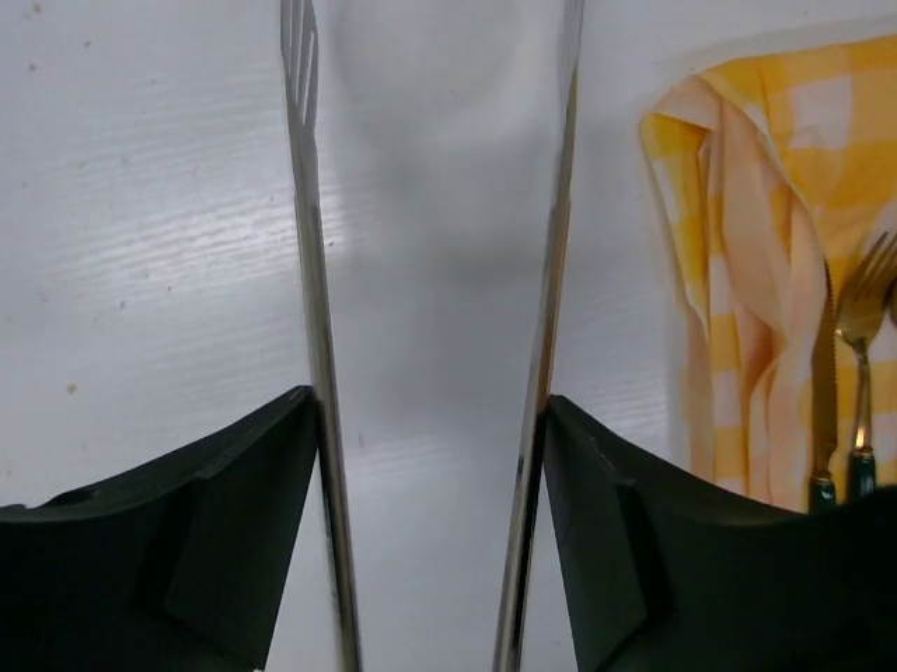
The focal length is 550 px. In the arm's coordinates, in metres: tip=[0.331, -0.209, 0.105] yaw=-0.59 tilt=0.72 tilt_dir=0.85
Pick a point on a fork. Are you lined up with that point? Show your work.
Fork: at (861, 304)
Spot straight below the gripper: (411, 346)
Gap right in the picture ≈ 0.200 m
Gap up in the picture ≈ 0.019 m
Picture right, in the arm's axes = (cos(yaw), sin(yaw)) = (cos(-0.59), sin(-0.59)) = (0.831, -0.556)
Picture up, in the arm's axes = (-sin(yaw), cos(yaw)) = (0.556, 0.831)
Move = gap right · picture right + gap up · picture up = 0.200 · (0.831, -0.556) + 0.019 · (0.556, 0.831) = (0.177, -0.095) m
New position = tip + move = (0.331, -0.209) + (0.177, -0.095) = (0.508, -0.304) m
Length of the move = √(0.177² + (-0.095)²) = 0.201 m
Lined up (within 0.02 m)? 0.201 ≥ 0.02, so no
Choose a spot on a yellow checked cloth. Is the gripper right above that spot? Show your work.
Yellow checked cloth: at (771, 150)
Spot straight below the gripper: (411, 346)
Gap right in the picture ≈ 0.129 m
Gap up in the picture ≈ 0.078 m
Picture right, in the arm's axes = (cos(yaw), sin(yaw)) = (cos(-0.59), sin(-0.59)) = (0.831, -0.556)
Picture up, in the arm's axes = (-sin(yaw), cos(yaw)) = (0.556, 0.831)
Move = gap right · picture right + gap up · picture up = 0.129 · (0.831, -0.556) + 0.078 · (0.556, 0.831) = (0.151, -0.007) m
New position = tip + move = (0.331, -0.209) + (0.151, -0.007) = (0.482, -0.216) m
Length of the move = √(0.151² + (-0.007)²) = 0.151 m
Lined up (within 0.02 m)? 0.151 ≥ 0.02, so no
